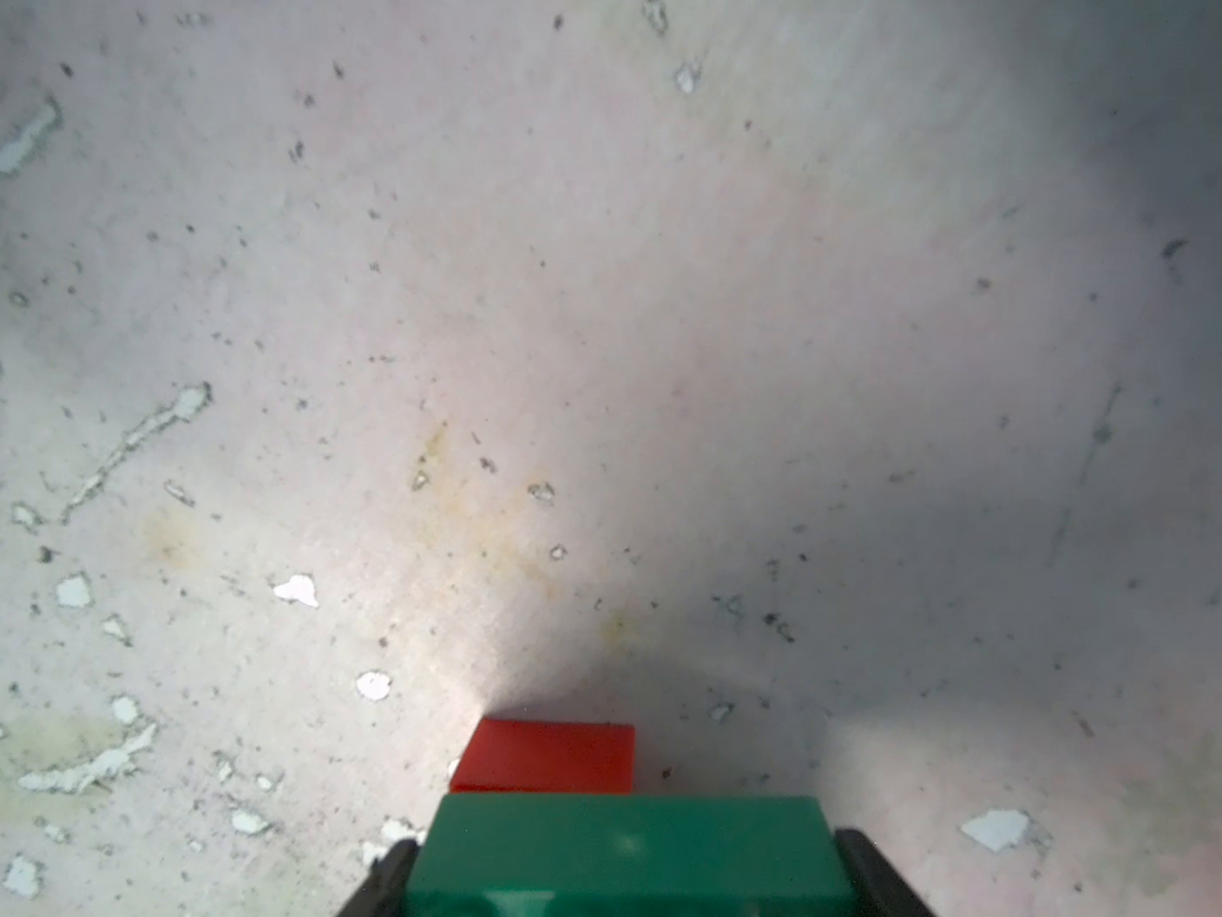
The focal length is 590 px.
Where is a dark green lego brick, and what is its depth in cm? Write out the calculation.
Position in the image: (591, 909)
Edges: (408, 910), (852, 910)
Span in pixels = 852 - 408 = 444 px
Actual span ≈ 5.9 cm
Depth = focal length × actual span / span in pixels = 590 × 5.9 / 444 = 7.8 cm
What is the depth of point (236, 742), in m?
0.128
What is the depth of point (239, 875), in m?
0.137
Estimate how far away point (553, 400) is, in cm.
10.5
